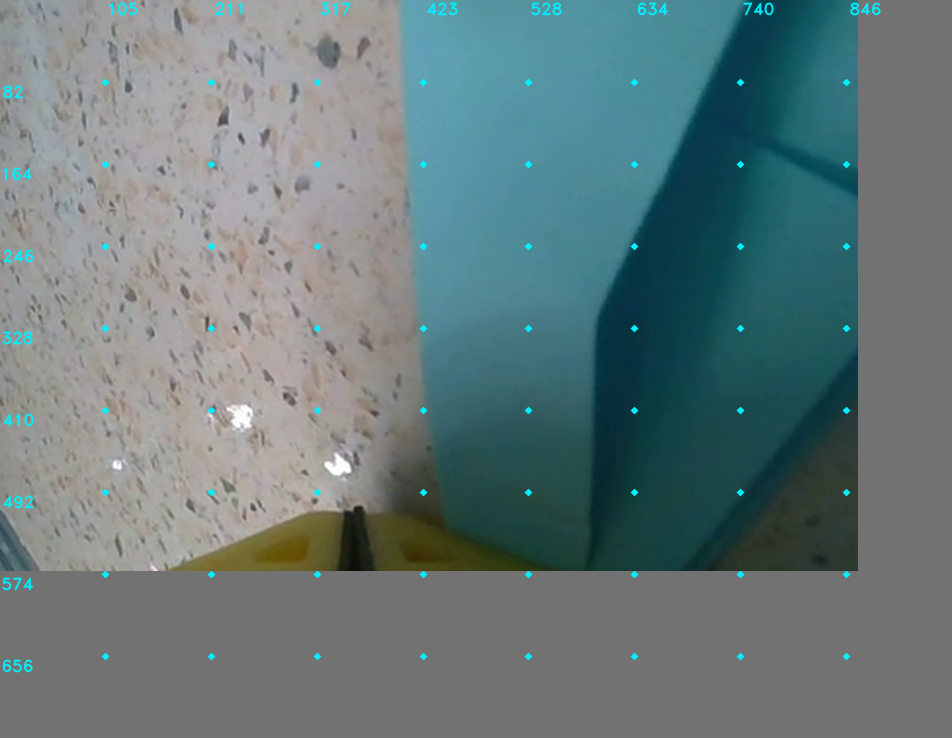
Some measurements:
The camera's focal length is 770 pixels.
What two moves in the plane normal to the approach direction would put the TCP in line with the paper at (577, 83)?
right: 0.6 inches, then up: 2.3 inches
